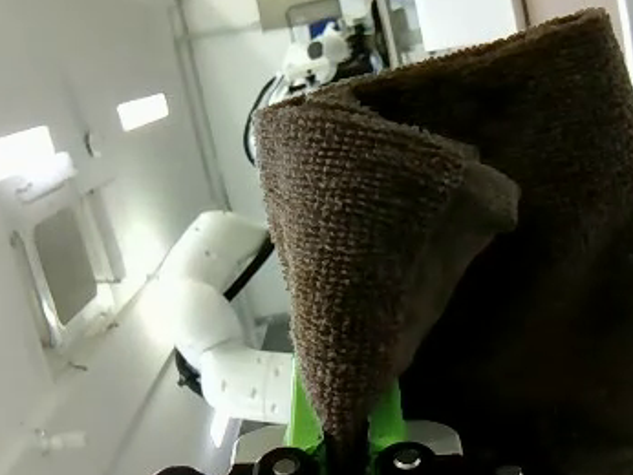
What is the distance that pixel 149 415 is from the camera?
3725 mm

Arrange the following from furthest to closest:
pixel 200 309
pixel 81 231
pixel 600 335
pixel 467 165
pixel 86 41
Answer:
pixel 86 41, pixel 81 231, pixel 200 309, pixel 600 335, pixel 467 165

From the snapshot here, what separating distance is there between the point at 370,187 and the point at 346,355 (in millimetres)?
30

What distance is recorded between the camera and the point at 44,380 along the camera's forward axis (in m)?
2.758

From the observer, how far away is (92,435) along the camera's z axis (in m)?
3.033

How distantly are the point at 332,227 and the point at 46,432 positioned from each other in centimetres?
293.0

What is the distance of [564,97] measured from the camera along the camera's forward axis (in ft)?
0.404

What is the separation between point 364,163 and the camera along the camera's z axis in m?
0.113

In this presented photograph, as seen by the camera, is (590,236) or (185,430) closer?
(590,236)

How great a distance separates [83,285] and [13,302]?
69.5cm

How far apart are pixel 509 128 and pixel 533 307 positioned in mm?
38

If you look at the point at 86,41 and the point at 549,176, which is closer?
the point at 549,176

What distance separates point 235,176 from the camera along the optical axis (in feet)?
19.590

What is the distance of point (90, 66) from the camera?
3994 millimetres

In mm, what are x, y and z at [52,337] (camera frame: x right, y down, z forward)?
(-1218, 475, 2906)

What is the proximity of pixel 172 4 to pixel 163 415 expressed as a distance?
366.5cm

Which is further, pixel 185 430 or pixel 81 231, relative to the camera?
pixel 185 430

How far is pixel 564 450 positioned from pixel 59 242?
3.328 metres

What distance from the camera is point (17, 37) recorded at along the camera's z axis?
3.115 meters

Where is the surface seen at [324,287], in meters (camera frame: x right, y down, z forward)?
(0.001, 0.009, 0.118)

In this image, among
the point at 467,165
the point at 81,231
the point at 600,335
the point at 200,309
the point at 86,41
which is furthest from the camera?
the point at 86,41

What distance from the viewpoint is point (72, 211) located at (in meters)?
3.408

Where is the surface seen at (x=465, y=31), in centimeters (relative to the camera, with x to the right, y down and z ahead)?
(14.8, -20.2, 62.6)
